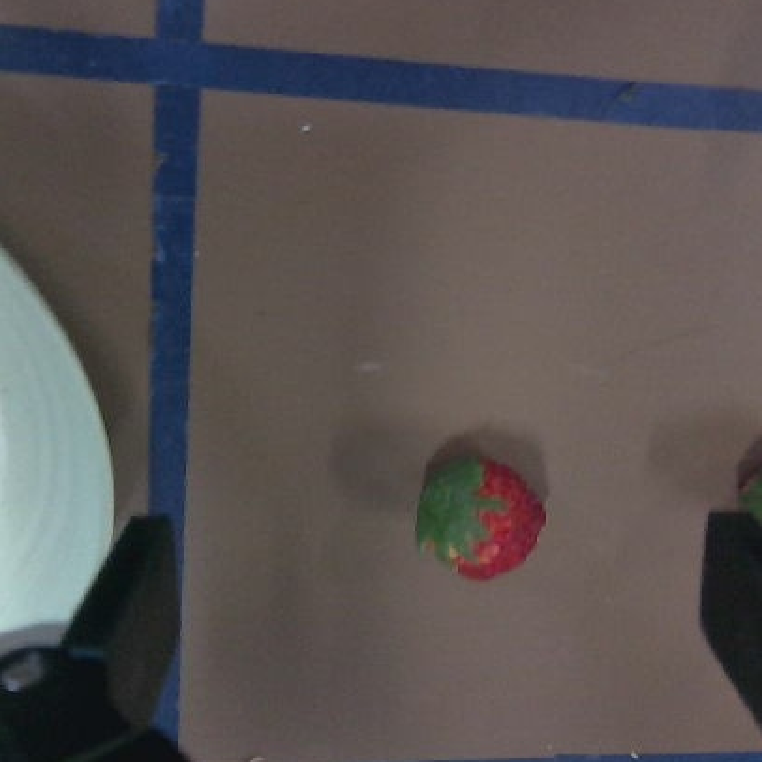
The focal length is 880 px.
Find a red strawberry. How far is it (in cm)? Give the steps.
Pixel: (481, 518)
Edge pixels: (424, 490), (533, 545)
Apparent span = sqrt((533 - 424)^2 + (545 - 490)^2) = 122 px
Physical span ≈ 3.1 cm
Depth = focal length * physical span / apparent span = 880 * 3.1 / 122 = 22.4 cm
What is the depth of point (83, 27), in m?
0.177
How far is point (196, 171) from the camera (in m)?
0.194
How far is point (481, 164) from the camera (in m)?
0.200
